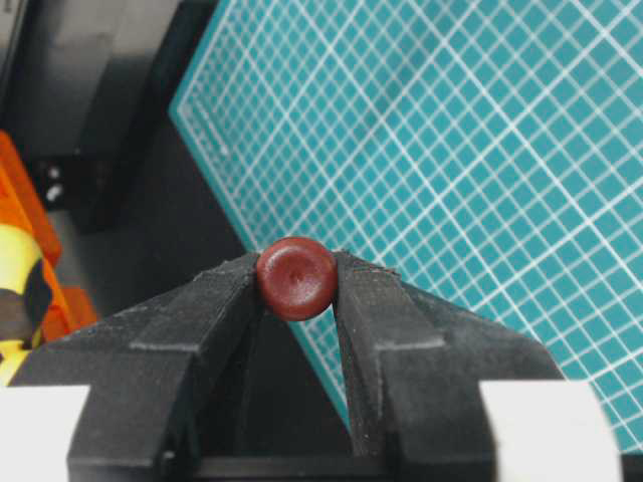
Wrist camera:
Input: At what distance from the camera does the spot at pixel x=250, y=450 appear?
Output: 0.451 meters
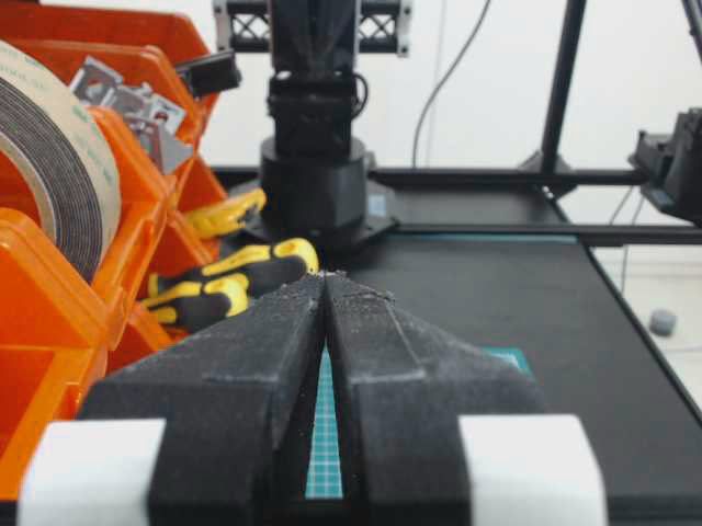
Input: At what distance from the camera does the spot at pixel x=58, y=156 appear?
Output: 0.234 meters
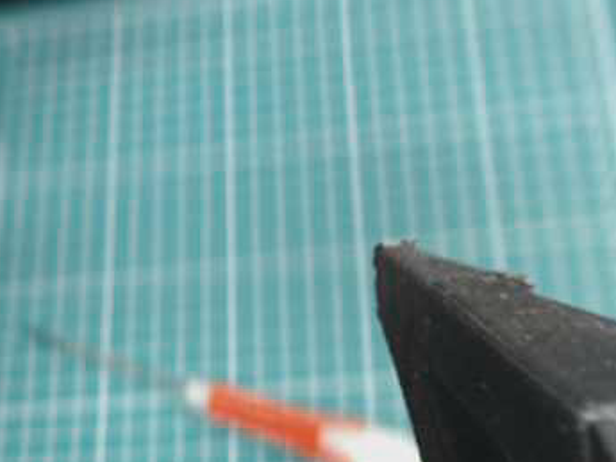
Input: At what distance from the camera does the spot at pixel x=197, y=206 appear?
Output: 0.450 meters
